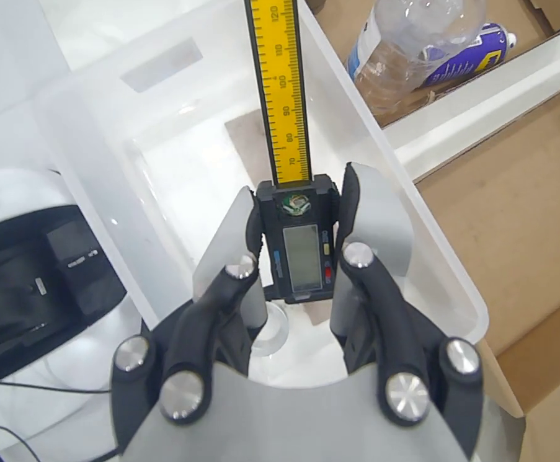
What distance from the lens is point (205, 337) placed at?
0.240ft

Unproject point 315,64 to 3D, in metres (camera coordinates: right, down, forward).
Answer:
(0.027, -0.128, 0.212)

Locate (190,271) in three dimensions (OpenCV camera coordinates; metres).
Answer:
(-0.084, 0.038, 0.289)

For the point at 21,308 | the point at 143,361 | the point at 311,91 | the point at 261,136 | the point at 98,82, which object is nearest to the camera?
the point at 143,361

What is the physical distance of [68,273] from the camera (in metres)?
0.765

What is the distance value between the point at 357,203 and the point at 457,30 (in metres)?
0.136

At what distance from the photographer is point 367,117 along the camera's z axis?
19.3cm

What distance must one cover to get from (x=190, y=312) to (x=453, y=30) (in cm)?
19.3

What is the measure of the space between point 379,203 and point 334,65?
0.460ft

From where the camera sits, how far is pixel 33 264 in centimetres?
74.9

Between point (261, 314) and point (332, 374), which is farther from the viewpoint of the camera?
point (332, 374)

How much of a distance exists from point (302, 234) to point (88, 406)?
46.29 inches

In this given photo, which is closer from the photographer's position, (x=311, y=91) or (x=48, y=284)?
(x=311, y=91)

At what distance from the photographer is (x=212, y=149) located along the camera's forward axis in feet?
0.933

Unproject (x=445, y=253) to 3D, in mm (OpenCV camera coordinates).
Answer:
(113, 16, 196)

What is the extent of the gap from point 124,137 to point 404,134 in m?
0.278

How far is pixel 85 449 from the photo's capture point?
98.6cm

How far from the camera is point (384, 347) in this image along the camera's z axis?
0.068 m

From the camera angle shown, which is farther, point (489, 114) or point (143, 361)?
point (489, 114)

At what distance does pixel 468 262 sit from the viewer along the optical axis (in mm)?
296

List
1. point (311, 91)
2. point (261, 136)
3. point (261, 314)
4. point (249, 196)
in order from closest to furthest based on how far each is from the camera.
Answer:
point (261, 314), point (249, 196), point (311, 91), point (261, 136)

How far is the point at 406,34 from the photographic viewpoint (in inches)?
6.16

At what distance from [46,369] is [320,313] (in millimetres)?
677
